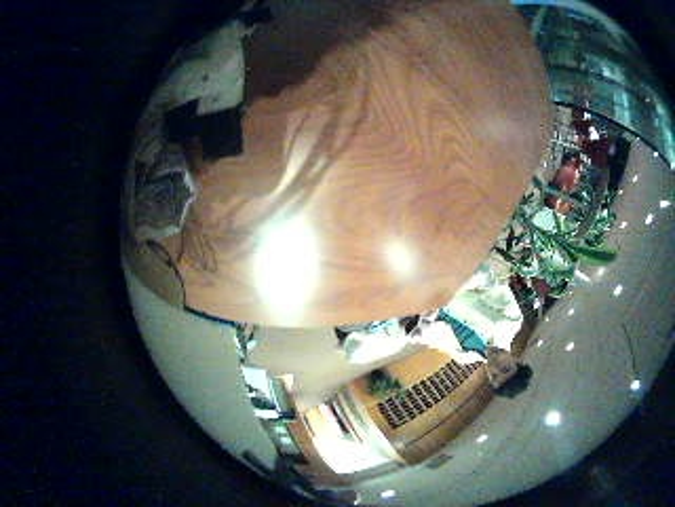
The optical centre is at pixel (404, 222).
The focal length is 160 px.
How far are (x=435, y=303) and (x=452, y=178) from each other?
0.290 m

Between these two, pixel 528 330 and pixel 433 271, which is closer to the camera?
pixel 433 271

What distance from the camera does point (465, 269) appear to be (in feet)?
1.074

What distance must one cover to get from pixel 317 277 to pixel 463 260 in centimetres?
25.7

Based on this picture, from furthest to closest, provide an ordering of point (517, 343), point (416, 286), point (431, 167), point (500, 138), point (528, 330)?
point (528, 330)
point (517, 343)
point (416, 286)
point (500, 138)
point (431, 167)

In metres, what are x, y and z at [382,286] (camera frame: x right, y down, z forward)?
(-0.029, 0.084, 0.202)

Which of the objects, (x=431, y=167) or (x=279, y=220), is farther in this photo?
(x=431, y=167)

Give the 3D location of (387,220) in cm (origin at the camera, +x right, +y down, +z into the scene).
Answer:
(-1.7, -0.2, 15.3)

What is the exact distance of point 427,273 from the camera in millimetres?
246

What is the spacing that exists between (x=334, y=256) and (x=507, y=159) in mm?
279

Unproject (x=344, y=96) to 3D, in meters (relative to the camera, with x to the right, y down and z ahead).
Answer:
(-0.040, -0.085, 0.084)

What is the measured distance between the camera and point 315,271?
13.7 cm

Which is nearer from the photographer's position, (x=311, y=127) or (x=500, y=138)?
(x=311, y=127)

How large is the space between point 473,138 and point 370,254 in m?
0.174

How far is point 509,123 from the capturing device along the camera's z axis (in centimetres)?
18.1

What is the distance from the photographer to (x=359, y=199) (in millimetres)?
128

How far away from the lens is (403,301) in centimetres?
25.3

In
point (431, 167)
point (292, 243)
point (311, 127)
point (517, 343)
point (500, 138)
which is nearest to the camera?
point (311, 127)

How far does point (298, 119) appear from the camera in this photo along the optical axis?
0.250 feet

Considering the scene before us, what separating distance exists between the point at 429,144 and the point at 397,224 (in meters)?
0.084

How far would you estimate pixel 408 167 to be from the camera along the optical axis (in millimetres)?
137

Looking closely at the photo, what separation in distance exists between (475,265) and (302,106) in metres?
0.403

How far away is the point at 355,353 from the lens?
22.07 inches
